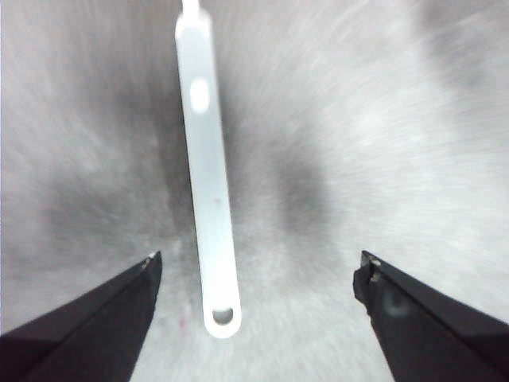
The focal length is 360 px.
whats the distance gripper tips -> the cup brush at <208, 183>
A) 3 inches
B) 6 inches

A

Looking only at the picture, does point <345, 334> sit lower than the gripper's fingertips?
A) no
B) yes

B

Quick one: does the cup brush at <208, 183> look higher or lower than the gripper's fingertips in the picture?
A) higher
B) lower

A

